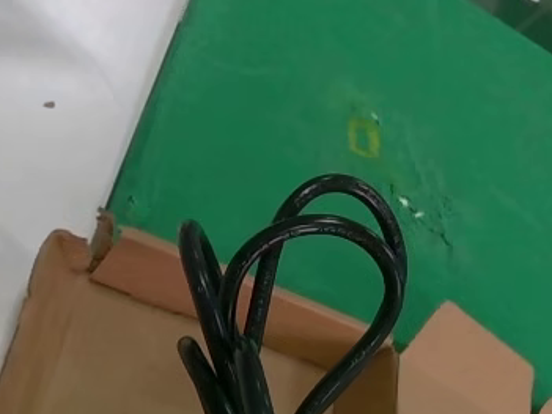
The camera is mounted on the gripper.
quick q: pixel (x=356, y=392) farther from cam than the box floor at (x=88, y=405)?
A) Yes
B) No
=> A
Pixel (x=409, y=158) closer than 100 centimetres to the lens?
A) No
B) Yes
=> B
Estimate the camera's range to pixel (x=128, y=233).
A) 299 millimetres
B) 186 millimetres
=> A
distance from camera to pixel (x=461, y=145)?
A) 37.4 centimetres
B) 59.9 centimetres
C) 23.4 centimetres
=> B
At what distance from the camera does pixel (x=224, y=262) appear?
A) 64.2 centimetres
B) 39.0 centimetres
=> B
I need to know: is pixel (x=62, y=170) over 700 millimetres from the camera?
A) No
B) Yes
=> A
